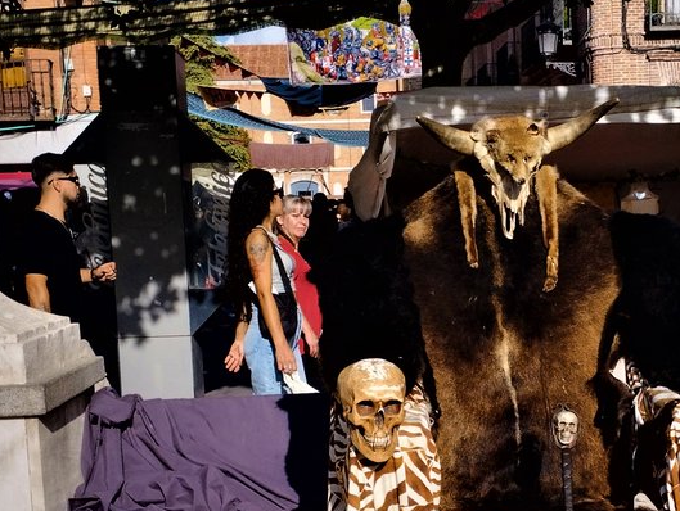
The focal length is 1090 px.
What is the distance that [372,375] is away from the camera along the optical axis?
113 inches

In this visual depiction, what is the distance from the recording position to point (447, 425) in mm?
3266

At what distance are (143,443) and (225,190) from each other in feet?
25.5

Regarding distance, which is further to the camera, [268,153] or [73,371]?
[268,153]

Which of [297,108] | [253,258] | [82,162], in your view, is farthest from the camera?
[297,108]

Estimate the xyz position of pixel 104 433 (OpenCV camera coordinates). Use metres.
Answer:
(-0.87, 0.67, 4.10)

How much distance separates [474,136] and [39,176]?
3598 millimetres

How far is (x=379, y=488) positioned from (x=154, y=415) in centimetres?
158

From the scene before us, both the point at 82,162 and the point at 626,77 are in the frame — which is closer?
the point at 82,162

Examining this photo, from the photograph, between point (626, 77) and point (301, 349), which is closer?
point (301, 349)

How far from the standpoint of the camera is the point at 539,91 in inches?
251

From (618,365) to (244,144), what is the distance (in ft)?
93.8

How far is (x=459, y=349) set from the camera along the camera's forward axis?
10.9 feet

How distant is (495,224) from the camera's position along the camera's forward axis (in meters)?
3.43

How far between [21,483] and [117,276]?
192 inches

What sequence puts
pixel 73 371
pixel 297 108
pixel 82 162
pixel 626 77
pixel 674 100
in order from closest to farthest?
pixel 73 371 < pixel 674 100 < pixel 82 162 < pixel 297 108 < pixel 626 77

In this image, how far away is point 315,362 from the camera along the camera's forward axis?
21.8 feet

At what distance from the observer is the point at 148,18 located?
42.6 ft

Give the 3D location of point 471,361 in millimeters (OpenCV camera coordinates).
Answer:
(404, 326, 3320)

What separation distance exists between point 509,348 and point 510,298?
0.52 ft

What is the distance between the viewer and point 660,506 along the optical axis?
2900 millimetres

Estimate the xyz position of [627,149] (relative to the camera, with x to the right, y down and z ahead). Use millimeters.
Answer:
(2265, -834, 8509)

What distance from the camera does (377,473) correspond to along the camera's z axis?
114 inches
